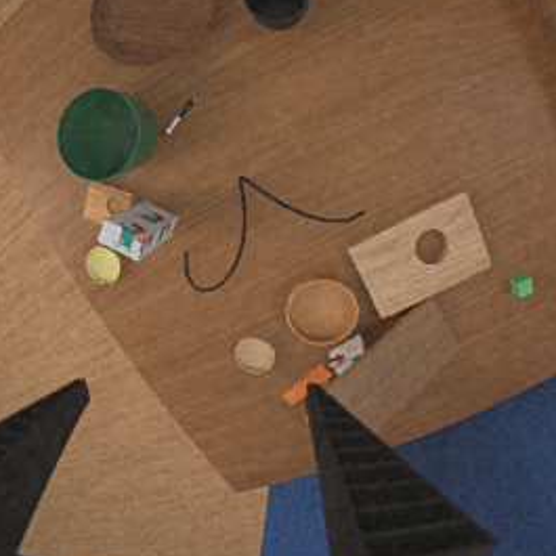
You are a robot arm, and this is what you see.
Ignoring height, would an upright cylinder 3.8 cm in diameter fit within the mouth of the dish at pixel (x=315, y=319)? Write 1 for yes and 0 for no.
1
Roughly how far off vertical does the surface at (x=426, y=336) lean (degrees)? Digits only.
66
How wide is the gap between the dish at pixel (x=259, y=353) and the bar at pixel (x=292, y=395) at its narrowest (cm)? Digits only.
4.9
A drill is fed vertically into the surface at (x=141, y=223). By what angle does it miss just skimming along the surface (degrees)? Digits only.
1
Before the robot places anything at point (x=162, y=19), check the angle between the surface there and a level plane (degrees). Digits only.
0
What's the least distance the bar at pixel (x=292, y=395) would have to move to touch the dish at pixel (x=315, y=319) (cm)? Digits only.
4.2
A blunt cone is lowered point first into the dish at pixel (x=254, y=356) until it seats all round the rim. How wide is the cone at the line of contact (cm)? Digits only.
5.1
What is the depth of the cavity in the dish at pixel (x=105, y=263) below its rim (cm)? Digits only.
0.8
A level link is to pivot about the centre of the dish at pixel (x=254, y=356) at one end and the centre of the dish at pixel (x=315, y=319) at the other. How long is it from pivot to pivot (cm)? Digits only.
11.3
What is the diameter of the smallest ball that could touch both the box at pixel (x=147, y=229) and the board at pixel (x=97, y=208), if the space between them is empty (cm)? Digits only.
1.1
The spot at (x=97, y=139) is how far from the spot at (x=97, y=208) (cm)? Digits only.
9.0
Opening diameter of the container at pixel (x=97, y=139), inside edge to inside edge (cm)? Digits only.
10.3
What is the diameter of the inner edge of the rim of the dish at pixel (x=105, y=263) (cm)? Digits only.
5.0
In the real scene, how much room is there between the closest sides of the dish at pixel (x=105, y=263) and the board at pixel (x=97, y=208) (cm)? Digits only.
2.7
